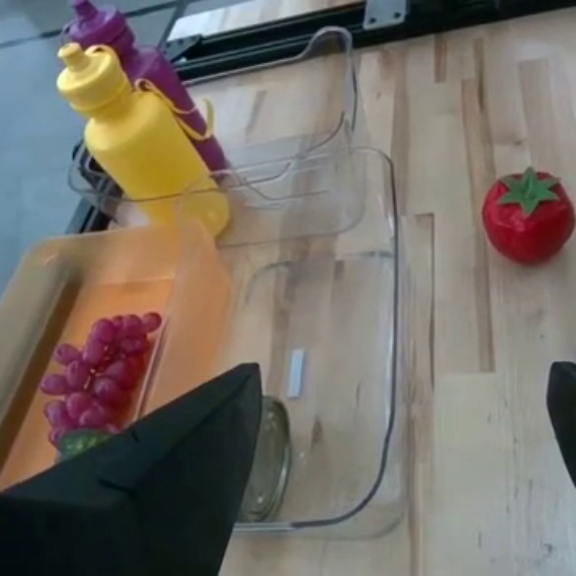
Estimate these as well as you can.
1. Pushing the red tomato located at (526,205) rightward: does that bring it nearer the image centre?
No.
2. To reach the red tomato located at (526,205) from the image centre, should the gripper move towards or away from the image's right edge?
Towards.
